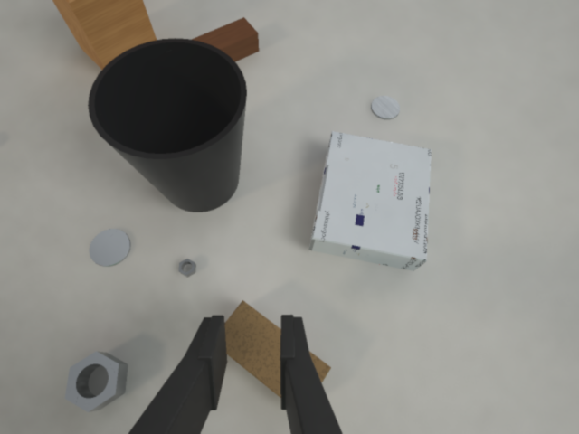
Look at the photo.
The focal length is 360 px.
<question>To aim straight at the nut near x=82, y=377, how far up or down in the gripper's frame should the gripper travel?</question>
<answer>Down: 4.2cm</answer>
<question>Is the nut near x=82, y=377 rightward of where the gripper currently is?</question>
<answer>No</answer>
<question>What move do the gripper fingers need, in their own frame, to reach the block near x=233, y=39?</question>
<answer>Left: 2.7cm, up: 14.8cm and forward: 18.4cm</answer>
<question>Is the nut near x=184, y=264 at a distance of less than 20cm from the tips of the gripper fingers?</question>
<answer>Yes</answer>
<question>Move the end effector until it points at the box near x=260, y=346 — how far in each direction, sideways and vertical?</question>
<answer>Right: 0.0cm and down: 2.4cm</answer>
